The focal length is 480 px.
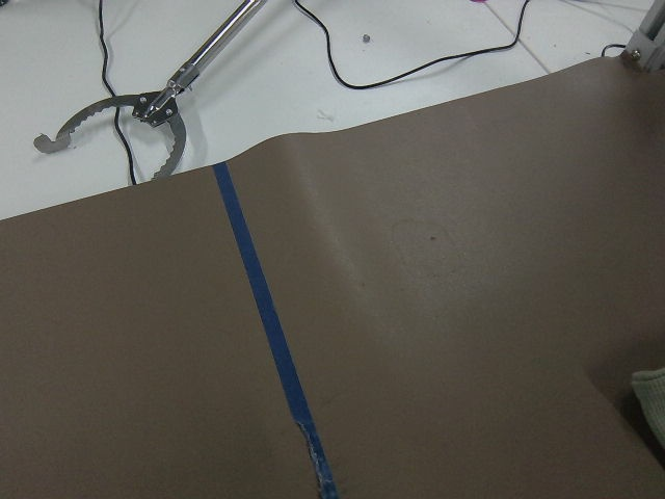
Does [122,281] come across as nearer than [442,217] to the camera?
Yes

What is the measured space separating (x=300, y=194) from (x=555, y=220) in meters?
0.179

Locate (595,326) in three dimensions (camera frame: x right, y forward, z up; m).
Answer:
(0.161, 0.296, -0.046)

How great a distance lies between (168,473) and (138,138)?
14.86 inches

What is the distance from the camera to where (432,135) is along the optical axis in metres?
0.377

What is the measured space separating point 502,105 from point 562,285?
16.5cm

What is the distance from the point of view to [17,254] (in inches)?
12.62

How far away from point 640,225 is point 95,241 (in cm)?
37.5

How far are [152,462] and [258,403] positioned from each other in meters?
0.062

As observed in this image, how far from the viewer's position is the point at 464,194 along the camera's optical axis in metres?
0.348

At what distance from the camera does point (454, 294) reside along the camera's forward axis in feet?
1.007

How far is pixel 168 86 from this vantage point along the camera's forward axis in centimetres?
52.9

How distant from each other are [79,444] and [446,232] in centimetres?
25.5

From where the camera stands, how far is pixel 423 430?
0.867 feet

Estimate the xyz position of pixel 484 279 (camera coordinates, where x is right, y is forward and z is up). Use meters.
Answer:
(0.098, 0.313, -0.017)

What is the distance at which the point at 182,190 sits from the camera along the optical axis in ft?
1.142

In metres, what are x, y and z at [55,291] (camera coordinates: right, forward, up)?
(-0.176, 0.307, -0.025)

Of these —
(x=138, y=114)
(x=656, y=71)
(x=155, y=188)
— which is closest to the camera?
(x=155, y=188)

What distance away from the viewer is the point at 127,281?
311 mm

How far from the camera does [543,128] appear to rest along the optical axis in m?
0.383

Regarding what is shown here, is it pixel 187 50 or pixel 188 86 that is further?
pixel 187 50

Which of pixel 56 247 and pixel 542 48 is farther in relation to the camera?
pixel 542 48

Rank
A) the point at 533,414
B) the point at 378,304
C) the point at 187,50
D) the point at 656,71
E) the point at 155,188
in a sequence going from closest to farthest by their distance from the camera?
the point at 533,414
the point at 378,304
the point at 155,188
the point at 656,71
the point at 187,50
